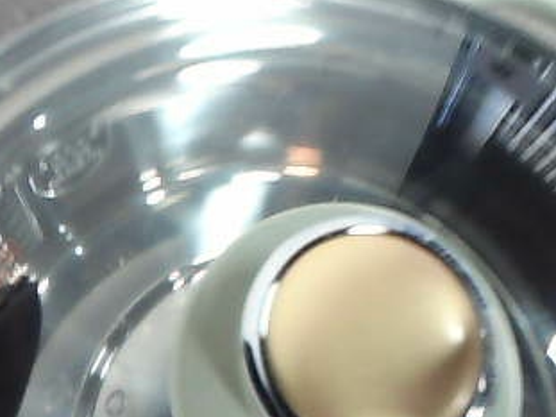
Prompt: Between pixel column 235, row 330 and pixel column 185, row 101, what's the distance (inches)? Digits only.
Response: 4.0

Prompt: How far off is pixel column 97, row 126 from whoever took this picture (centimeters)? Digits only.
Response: 23.2

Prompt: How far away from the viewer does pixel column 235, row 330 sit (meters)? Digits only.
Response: 0.161

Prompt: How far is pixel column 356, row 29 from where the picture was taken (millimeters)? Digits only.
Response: 242

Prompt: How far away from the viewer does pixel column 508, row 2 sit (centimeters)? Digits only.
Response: 26.8

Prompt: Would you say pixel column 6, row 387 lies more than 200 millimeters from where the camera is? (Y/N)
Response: N

